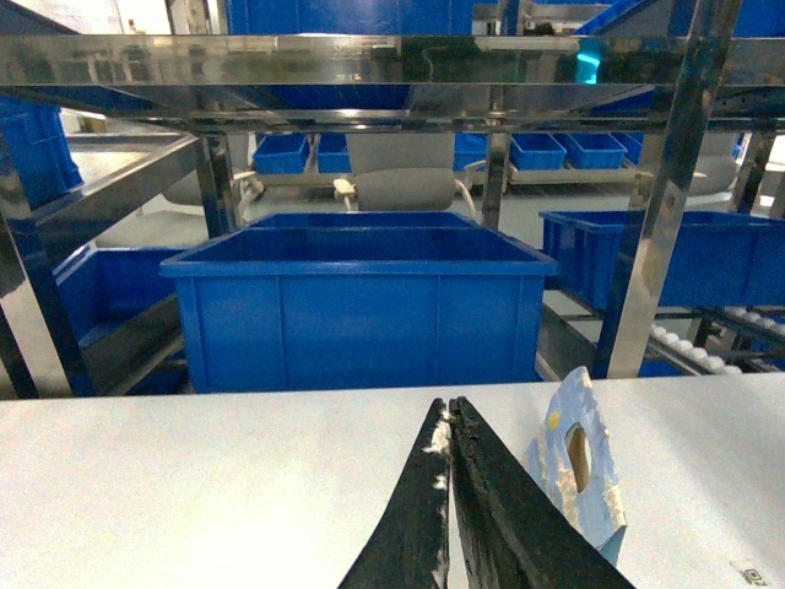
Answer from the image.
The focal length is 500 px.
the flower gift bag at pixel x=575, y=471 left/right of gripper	Right.
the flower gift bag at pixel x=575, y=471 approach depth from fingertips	13.0 cm.
